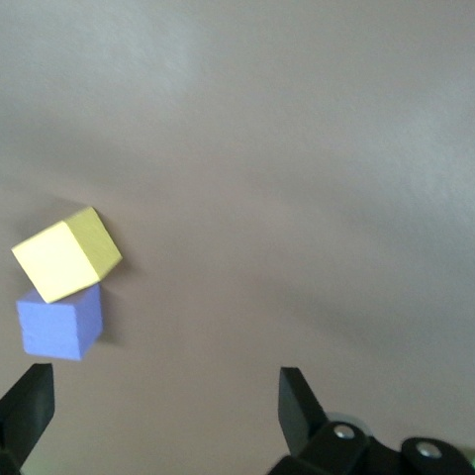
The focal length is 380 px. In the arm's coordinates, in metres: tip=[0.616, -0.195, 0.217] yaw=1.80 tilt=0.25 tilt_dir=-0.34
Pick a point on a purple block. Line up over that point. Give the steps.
Purple block: at (61, 329)
Spot straight below the gripper: (211, 238)
Offset right in the picture: about -0.137 m
Offset up in the picture: about -0.076 m
Picture right, in the arm's axes = (cos(yaw), sin(yaw)) = (cos(1.80), sin(1.80)) = (-0.227, 0.974)
Picture up, in the arm's axes = (-sin(yaw), cos(yaw)) = (-0.974, -0.227)
Move = offset right * picture right + offset up * picture up = -0.137 * (-0.227, 0.974) + (-0.076) * (-0.974, -0.227) = (0.105, -0.116) m
Target = tip + move = (0.616, -0.195) + (0.105, -0.116) = (0.721, -0.311) m
Distance to move = sqrt(0.105^2 + (-0.116)^2) = 0.156 m
Already lined up (within 0.02 m)? 0.156 >= 0.02, so no
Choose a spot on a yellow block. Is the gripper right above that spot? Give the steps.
Yellow block: at (70, 256)
Spot straight below the gripper: (211, 238)
Offset right in the picture: about -0.119 m
Offset up in the picture: about -0.002 m
Picture right, in the arm's axes = (cos(yaw), sin(yaw)) = (cos(1.80), sin(1.80)) = (-0.227, 0.974)
Picture up, in the arm's axes = (-sin(yaw), cos(yaw)) = (-0.974, -0.227)
Move = offset right * picture right + offset up * picture up = -0.119 * (-0.227, 0.974) + (-0.002) * (-0.974, -0.227) = (0.029, -0.115) m
Target = tip + move = (0.616, -0.195) + (0.029, -0.115) = (0.645, -0.310) m
Distance to move = sqrt(0.029^2 + (-0.115)^2) = 0.119 m
Lined up (within 0.02 m)? 0.119 >= 0.02, so no
